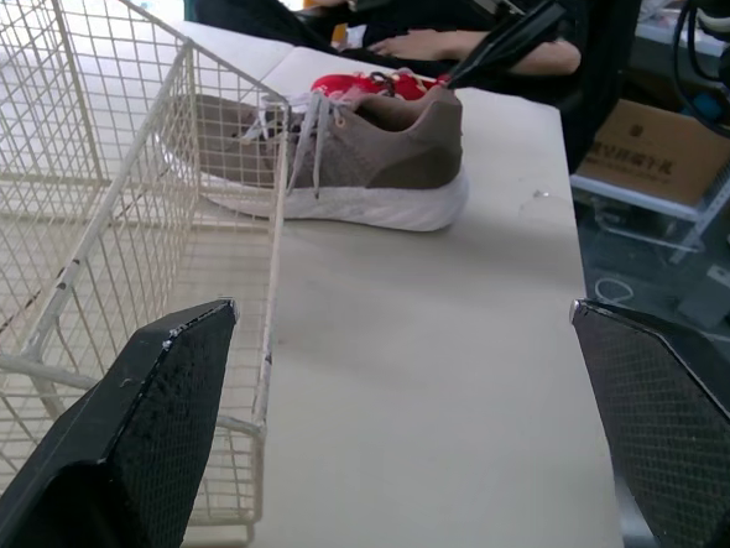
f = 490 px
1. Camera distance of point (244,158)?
about 37.0 centimetres
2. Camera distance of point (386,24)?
about 94.6 centimetres
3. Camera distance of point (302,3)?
about 93.1 centimetres
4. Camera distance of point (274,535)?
about 22.1 centimetres
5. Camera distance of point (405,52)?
about 90.4 centimetres
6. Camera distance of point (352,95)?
about 40.1 centimetres
